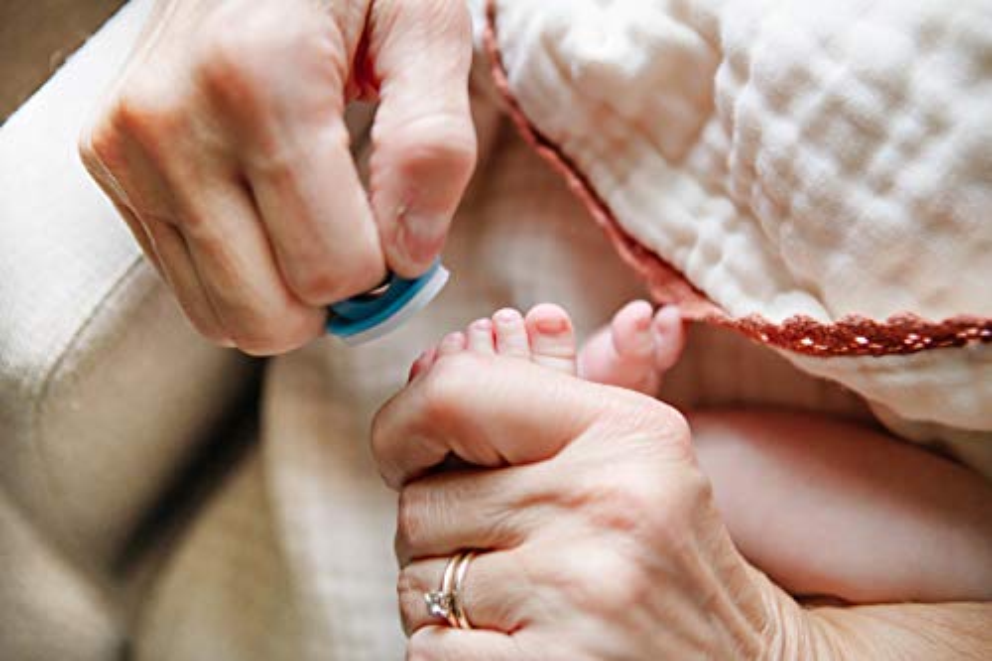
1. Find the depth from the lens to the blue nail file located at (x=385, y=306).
Around 14.2 in.
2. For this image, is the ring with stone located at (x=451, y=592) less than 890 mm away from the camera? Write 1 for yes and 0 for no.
1
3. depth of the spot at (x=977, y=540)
I'd estimate 15.7 in.
